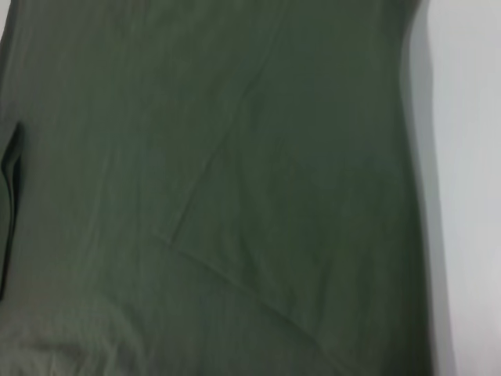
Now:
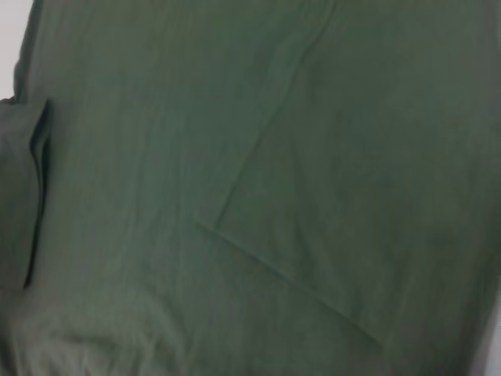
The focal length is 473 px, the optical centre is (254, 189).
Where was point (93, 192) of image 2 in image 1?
[61, 209]
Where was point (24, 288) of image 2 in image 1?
out of view
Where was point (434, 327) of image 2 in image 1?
[351, 320]
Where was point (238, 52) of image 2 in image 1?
[193, 82]
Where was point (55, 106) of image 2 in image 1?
[25, 128]
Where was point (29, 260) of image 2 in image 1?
[0, 274]
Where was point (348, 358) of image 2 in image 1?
[283, 351]
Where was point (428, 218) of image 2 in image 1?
[347, 229]
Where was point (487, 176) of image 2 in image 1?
[392, 193]
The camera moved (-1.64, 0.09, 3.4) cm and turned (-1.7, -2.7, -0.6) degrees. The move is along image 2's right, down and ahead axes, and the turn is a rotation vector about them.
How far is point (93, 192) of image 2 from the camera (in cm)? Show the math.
Match in image 1: (61, 209)
Lens distortion: small
With the camera's turn undone = (61, 209) rotated by (1.7, 2.7, 0.6) degrees = (87, 193)
Shift in x = 87 - 93 = -6 px, too small to triangulate
Depth by eye ≈ 37.7 cm
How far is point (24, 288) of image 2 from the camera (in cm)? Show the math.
Match in image 1: out of view, so can't triangulate
Depth by eye ≈ 40.9 cm
